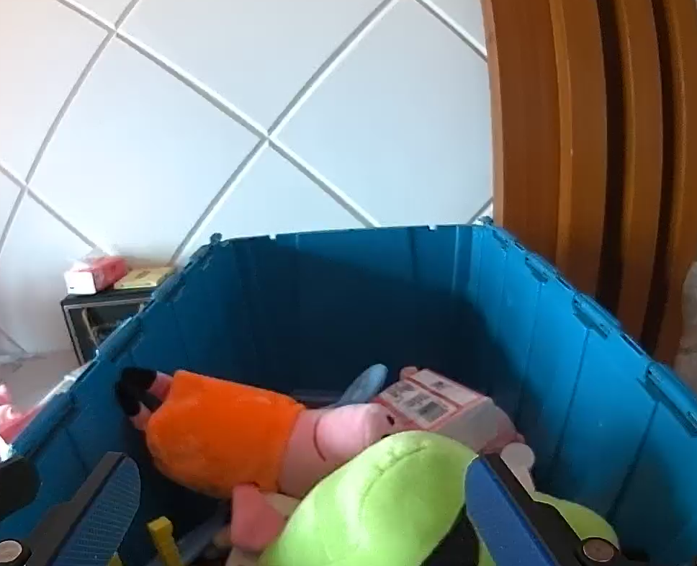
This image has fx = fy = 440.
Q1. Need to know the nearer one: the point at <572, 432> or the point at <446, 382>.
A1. The point at <572, 432>.

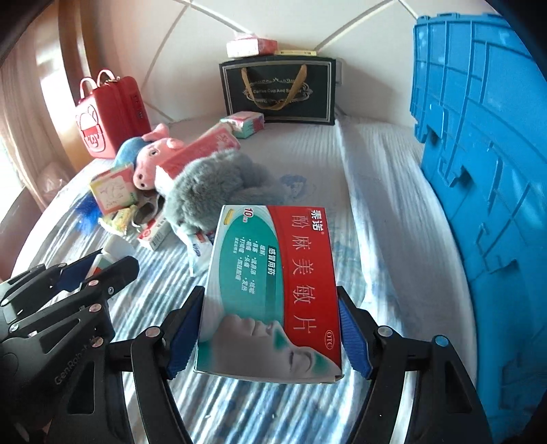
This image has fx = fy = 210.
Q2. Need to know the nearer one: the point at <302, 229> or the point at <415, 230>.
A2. The point at <302, 229>.

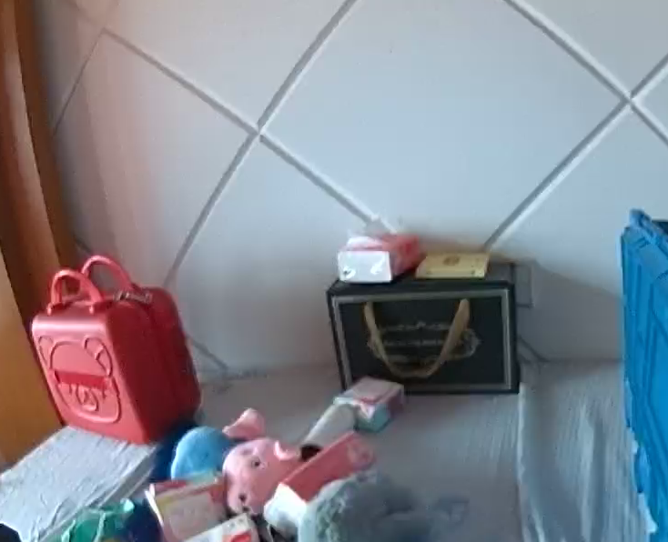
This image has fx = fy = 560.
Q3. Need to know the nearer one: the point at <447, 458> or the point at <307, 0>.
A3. The point at <447, 458>.

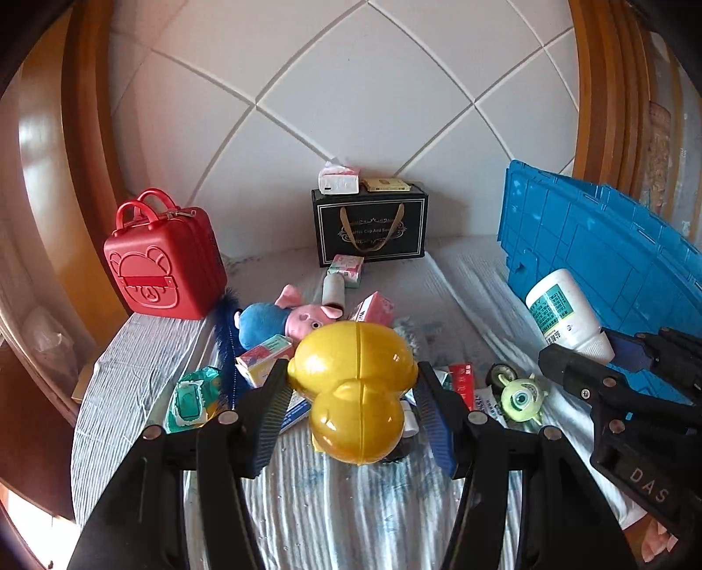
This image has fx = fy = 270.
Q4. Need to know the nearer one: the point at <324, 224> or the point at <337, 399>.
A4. The point at <337, 399>.

